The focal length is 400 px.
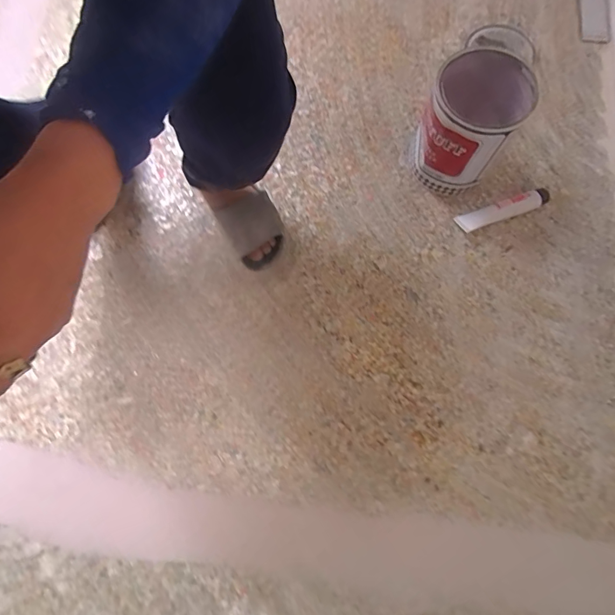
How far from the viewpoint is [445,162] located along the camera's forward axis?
715mm

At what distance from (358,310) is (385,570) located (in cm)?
42.2

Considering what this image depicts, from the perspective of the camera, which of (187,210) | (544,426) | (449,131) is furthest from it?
(187,210)

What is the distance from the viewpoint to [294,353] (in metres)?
0.740

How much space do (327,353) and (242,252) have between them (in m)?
0.241

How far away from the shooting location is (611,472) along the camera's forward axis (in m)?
0.696

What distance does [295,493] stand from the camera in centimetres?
68.8

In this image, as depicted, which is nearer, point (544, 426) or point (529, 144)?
point (544, 426)

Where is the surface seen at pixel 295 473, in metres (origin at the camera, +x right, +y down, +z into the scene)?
(-0.021, 0.278, 0.695)

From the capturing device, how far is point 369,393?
0.724 meters

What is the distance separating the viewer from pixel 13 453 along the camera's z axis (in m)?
0.701

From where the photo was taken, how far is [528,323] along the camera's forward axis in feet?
2.462

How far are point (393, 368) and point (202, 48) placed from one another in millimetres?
596

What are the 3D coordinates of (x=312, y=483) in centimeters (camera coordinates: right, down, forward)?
(0.6, 29.3, 69.1)

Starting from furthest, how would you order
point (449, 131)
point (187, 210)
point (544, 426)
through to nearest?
point (187, 210), point (544, 426), point (449, 131)

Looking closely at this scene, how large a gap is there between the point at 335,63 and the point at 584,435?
888 millimetres

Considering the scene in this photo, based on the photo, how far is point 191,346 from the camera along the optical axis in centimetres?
73.9

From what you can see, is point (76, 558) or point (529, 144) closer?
point (76, 558)

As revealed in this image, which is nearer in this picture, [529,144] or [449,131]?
[449,131]

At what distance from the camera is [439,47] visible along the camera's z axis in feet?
2.908

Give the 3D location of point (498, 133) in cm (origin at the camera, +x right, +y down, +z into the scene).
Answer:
(29.5, -27.1, 62.0)

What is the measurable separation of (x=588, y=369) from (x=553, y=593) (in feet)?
1.184

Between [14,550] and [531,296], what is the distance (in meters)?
0.995
